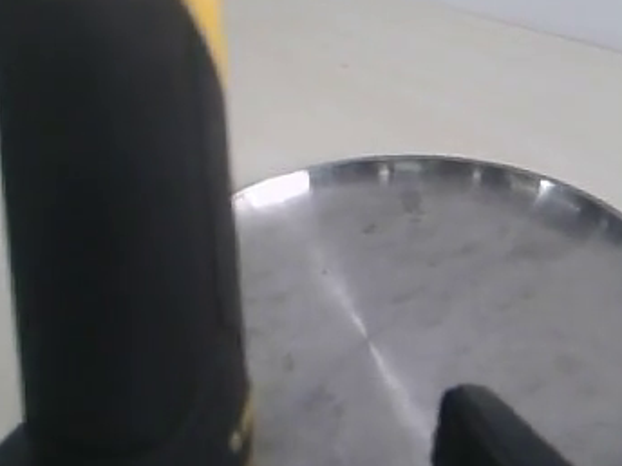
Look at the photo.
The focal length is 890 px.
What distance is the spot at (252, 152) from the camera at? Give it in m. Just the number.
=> 0.551
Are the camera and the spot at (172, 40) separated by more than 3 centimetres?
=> Yes
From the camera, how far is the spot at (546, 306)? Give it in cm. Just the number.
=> 39.6
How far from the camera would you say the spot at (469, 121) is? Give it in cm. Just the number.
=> 54.0
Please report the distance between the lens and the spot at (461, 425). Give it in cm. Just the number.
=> 10.6
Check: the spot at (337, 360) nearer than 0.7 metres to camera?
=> Yes
